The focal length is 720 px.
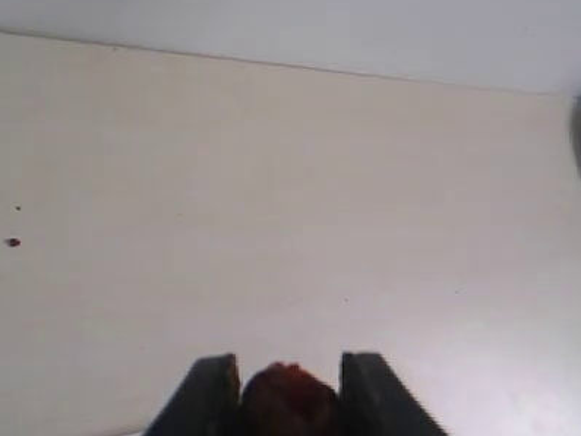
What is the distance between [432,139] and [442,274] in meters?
0.12

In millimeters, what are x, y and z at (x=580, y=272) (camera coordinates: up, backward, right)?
(-47, -622, 247)

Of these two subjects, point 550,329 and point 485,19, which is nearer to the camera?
point 485,19

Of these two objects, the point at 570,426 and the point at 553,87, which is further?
the point at 553,87

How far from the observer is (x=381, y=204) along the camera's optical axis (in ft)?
1.62

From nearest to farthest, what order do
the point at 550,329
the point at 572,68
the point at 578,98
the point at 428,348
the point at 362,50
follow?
the point at 428,348, the point at 362,50, the point at 550,329, the point at 572,68, the point at 578,98

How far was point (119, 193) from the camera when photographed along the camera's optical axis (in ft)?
1.20

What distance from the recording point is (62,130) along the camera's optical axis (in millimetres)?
359

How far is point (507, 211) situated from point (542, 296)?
7.2 cm

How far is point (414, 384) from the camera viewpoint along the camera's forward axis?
447 millimetres

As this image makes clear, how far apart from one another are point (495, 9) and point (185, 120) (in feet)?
0.79

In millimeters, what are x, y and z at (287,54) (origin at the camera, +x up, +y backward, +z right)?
(108, -475, -2)

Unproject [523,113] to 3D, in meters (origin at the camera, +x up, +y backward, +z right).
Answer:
(0.097, -0.672, 0.215)

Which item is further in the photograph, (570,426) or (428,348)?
(570,426)

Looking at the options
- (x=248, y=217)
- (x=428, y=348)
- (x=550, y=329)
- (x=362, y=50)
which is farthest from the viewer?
(x=550, y=329)

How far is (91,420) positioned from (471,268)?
1.024 feet

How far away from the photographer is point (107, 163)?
36.9cm

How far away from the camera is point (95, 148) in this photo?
36.8cm

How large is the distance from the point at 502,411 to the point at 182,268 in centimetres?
25.2

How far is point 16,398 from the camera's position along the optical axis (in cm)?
29.7

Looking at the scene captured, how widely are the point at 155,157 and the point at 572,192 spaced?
43.5 cm

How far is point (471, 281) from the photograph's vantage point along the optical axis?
0.52 metres

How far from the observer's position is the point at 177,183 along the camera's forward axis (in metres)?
0.39
